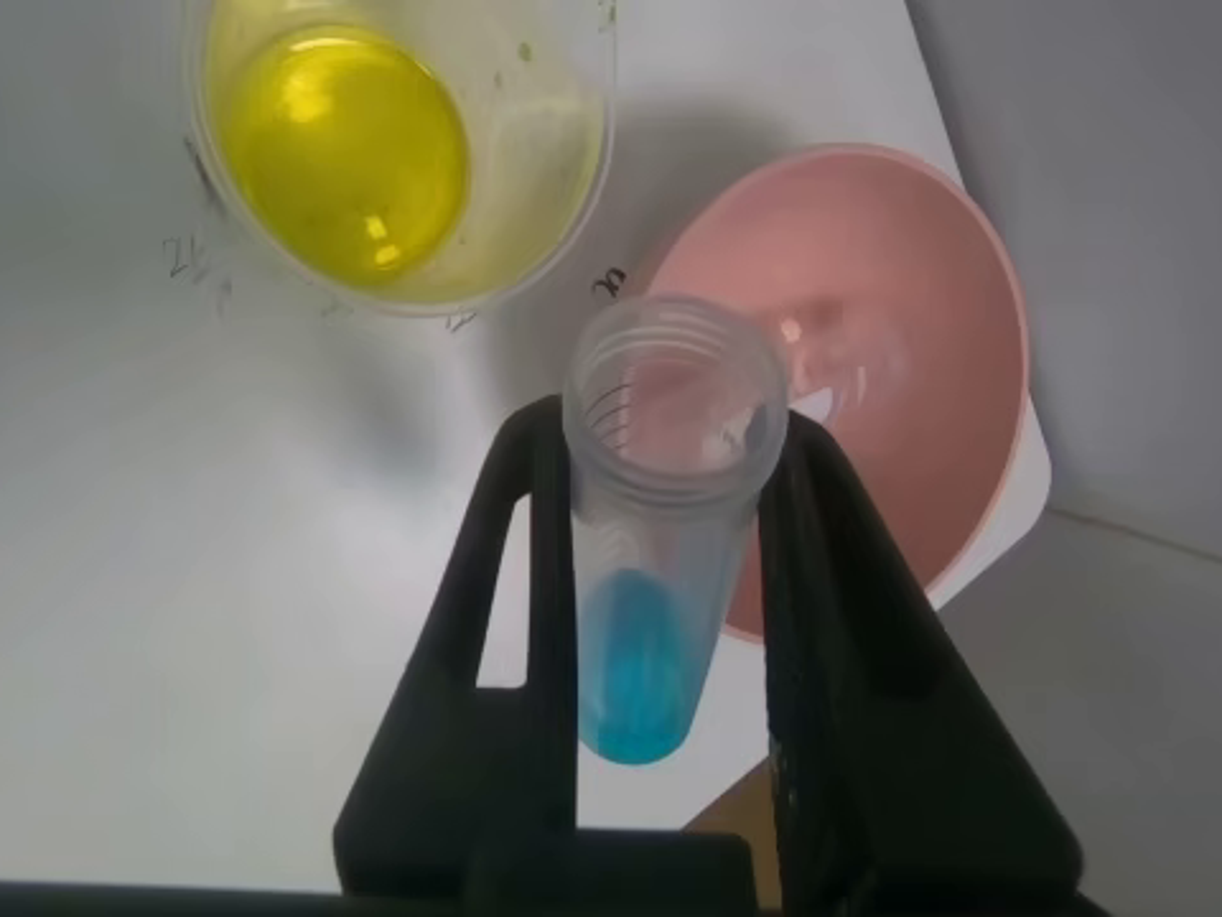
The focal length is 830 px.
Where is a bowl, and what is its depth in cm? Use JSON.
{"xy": [515, 54], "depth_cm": 25.8}
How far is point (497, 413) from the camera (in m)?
0.282
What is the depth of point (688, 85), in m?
0.283
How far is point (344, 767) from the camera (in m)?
0.287
